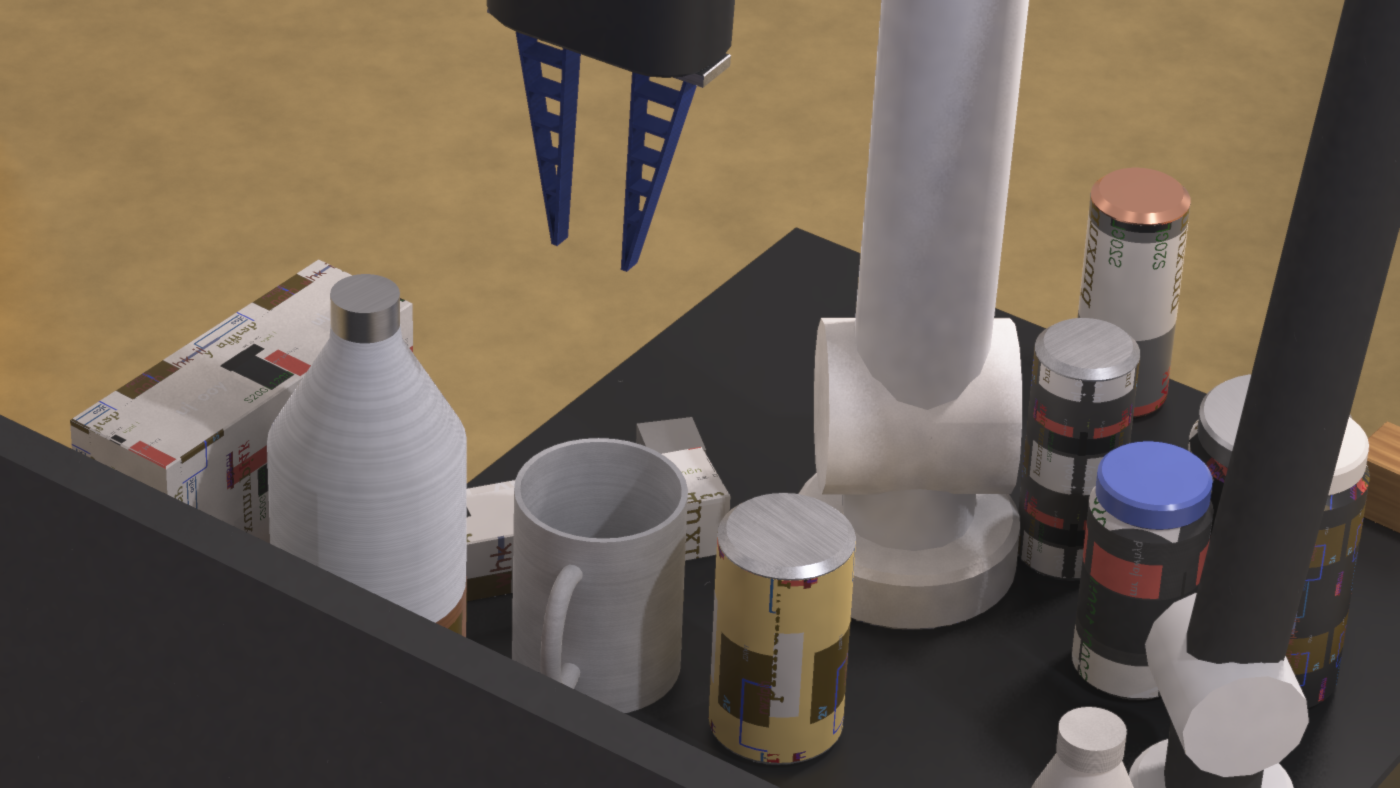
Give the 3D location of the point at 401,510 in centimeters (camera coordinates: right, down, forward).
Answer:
(-13.0, 5.1, 182.9)

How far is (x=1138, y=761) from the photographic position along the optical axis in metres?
2.005

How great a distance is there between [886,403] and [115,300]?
4.794ft

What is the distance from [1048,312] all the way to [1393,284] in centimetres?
29.8

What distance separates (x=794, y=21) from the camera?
3.823m

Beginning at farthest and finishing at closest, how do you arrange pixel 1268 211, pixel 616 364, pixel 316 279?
pixel 1268 211
pixel 616 364
pixel 316 279

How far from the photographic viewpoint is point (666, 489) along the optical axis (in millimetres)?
2070

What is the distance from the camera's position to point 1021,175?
142.63 inches

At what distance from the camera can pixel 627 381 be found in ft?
7.557

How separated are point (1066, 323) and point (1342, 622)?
20.6cm

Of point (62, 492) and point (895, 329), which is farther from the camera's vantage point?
point (895, 329)

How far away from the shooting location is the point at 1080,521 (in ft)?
7.036

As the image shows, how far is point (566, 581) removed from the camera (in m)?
2.005

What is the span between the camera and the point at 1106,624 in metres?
2.068

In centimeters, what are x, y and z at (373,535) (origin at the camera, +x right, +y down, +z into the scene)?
(-14.2, 6.2, 183.3)

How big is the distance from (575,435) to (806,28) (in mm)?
1601

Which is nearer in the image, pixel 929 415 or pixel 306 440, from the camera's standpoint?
pixel 306 440
